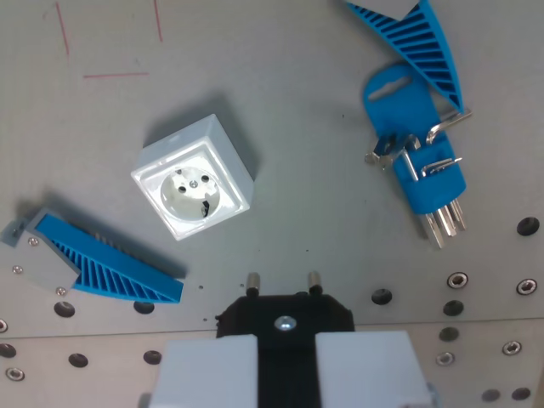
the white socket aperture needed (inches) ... 2.8
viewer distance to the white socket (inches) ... 14.3
